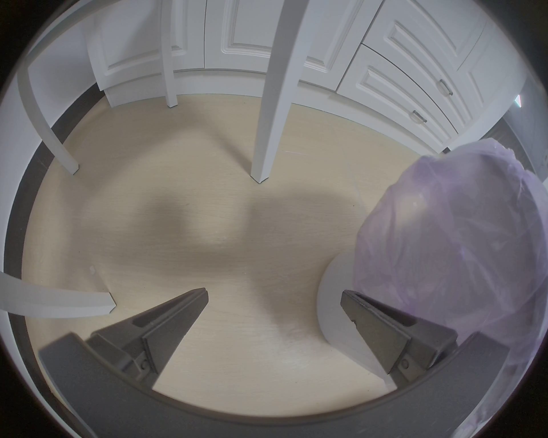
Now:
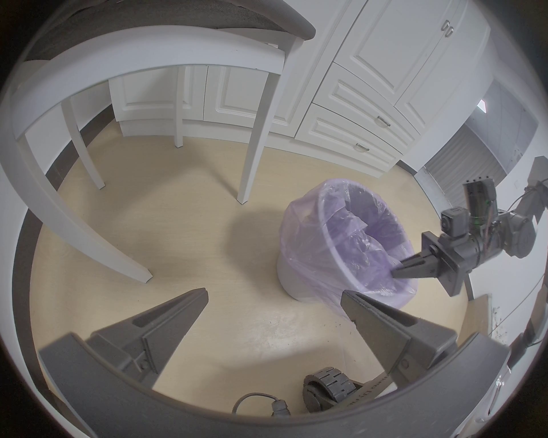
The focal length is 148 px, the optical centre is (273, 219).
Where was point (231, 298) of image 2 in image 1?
[235, 354]
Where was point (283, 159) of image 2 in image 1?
[320, 120]
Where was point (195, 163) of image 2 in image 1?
[190, 124]
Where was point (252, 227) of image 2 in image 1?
[276, 226]
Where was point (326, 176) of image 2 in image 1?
[378, 149]
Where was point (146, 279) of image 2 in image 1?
[108, 311]
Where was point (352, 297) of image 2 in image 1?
on the gripper
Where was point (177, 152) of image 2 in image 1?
[169, 113]
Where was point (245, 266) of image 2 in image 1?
[260, 300]
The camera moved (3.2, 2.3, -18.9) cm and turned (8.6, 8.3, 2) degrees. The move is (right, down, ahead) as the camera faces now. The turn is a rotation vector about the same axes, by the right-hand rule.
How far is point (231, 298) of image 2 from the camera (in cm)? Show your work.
In image 1: (235, 354)
Lens distortion: too large to triangulate
Estimated depth ≈ 30.3 cm
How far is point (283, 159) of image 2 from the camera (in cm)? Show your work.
In image 1: (320, 120)
Lens distortion: too large to triangulate
Estimated depth ≈ 65.7 cm
